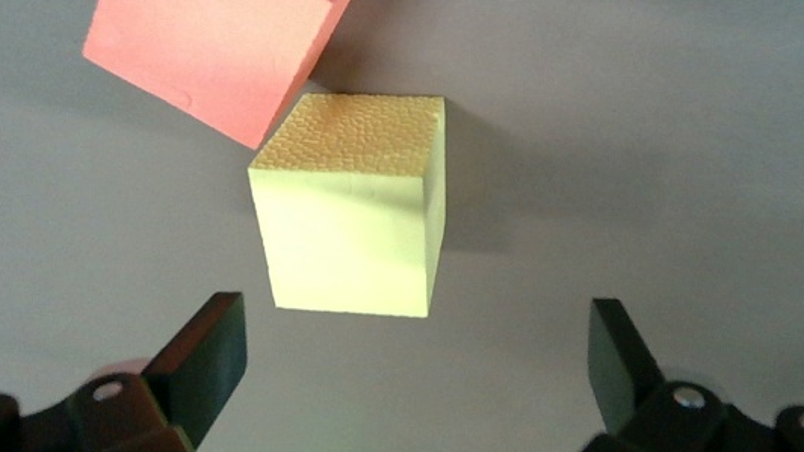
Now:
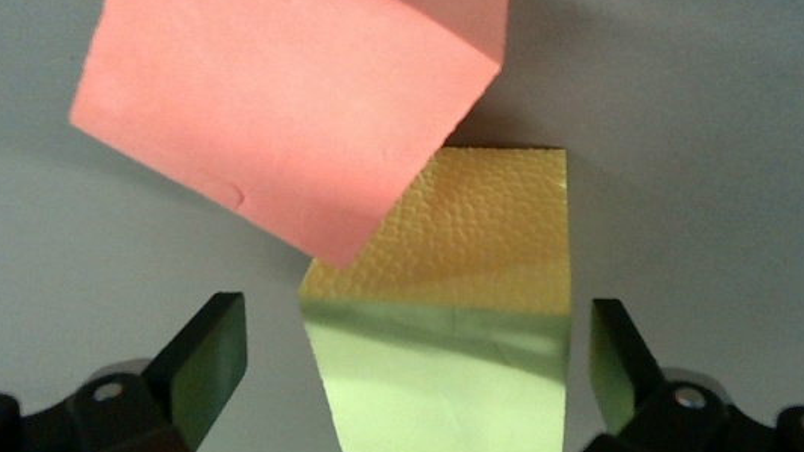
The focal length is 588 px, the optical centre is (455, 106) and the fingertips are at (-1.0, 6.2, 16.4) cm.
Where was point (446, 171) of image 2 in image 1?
[358, 107]
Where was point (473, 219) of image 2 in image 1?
[371, 132]
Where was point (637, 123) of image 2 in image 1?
[482, 71]
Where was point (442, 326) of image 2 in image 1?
[343, 185]
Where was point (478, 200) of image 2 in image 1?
[377, 122]
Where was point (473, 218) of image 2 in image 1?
[371, 131]
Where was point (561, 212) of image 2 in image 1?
[431, 129]
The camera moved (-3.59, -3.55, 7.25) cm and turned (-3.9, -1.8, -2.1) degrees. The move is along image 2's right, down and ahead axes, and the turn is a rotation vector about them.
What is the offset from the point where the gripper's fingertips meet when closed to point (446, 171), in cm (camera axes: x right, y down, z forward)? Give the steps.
Same point in image 1: (358, 107)
Lens distortion: small
Without the rotation = (358, 107) rotated by (3.9, 1.8, 2.1) degrees = (377, 64)
Shift in y = 64 - 171 = -107 px
Pixels from centre = 64 - 106 = -42 px
Depth = (focal length × move down - pixels from centre × move ahead) / shift = (588 × (-3.55) - (-42) × 7.25) / (-107) = (-2087.4 - (-304.5)) / (-107) = -1782.9 / (-107) = 16.7 cm
Right of the camera = (x - centre x) × depth / focal length = (446 - 455) × 16.7 / 588 = -0.3 cm
Down from the camera = (y - centre y) × depth / focal length = (171 - 106) × 16.7 / 588 = 1.8 cm
From the fingertips = (right, down, depth) - fingertips = (-0.3, 1.8, 16.7) - (-1.0, 6.2, 16.4) = (0.7, -4.4, 0.3) cm
Between the fingers? no
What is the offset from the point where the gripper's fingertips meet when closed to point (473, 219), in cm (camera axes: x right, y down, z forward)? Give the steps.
Same point in image 1: (371, 132)
Lens distortion: small
Without the rotation = (371, 132) rotated by (3.9, 1.8, 2.1) degrees = (390, 89)
Shift in y = 89 - 219 = -130 px
Pixels from centre = 89 - 106 = -17 px
Depth = (focal length × move down - pixels from centre × move ahead) / shift = (588 × (-3.55) - (-17) × 7.25) / (-130) = (-2087.4 - (-123.25)) / (-130) = -1964.15 / (-130) = 15.1 cm
Right of the camera = (x - centre x) × depth / focal length = (473 - 455) × 15.1 / 588 = 0.5 cm
Down from the camera = (y - centre y) × depth / focal length = (219 - 106) × 15.1 / 588 = 2.9 cm
From the fingertips = (right, down, depth) - fingertips = (0.5, 2.9, 15.1) - (-1.0, 6.2, 16.4) = (1.5, -3.3, -1.3) cm
Between the fingers? no
